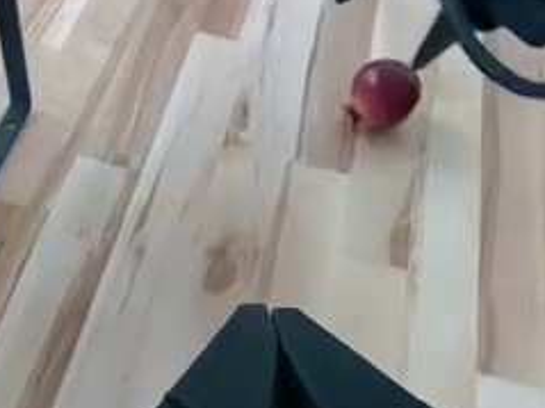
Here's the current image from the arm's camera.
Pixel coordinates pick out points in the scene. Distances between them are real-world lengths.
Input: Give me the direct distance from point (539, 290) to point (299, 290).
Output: Around 15.3 cm.
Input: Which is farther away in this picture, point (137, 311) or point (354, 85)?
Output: Point (354, 85).
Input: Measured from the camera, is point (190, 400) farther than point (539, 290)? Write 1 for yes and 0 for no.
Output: 0
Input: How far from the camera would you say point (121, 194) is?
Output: Around 45.9 cm.
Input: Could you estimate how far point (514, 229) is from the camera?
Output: Around 50.4 cm.
